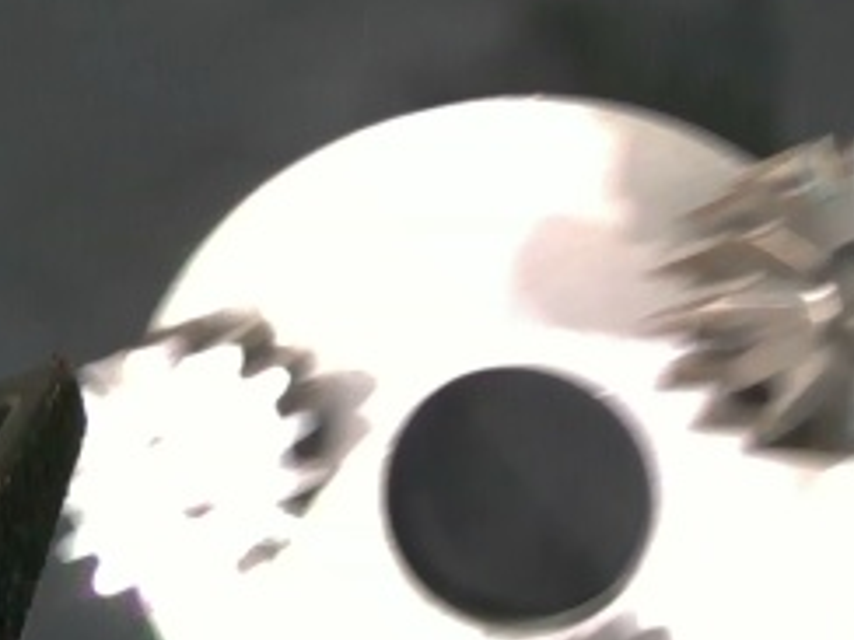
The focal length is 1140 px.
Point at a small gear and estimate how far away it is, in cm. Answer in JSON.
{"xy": [841, 271], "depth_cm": 15.0}
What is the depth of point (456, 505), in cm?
20.8
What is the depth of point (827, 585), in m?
0.204
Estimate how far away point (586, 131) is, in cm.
18.1
